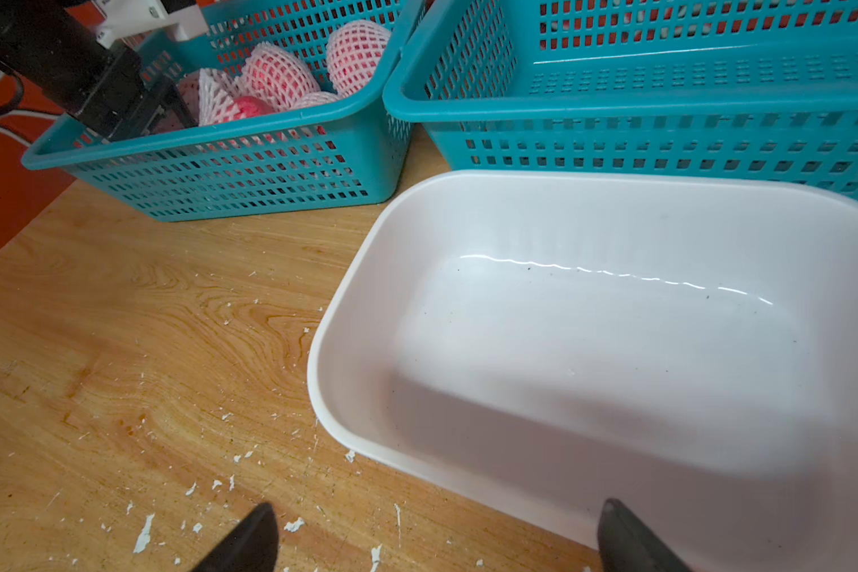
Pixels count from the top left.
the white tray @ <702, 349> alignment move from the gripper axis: 14.1 cm right / 2.5 cm down
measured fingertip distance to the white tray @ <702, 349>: 18.2 cm
